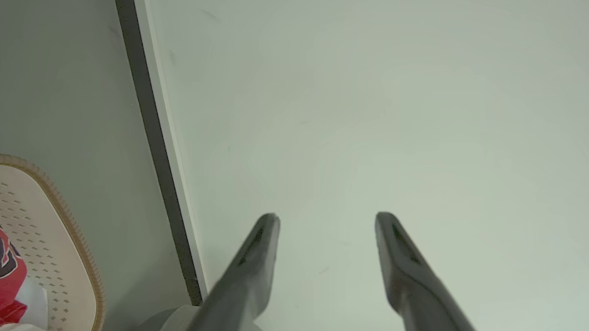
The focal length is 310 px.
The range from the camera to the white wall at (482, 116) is 0.617 metres.
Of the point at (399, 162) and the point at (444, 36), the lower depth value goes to the point at (444, 36).
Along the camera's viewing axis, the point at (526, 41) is 0.552 metres out.
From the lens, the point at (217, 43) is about 0.662 metres away.
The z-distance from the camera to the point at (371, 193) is 0.732 metres.
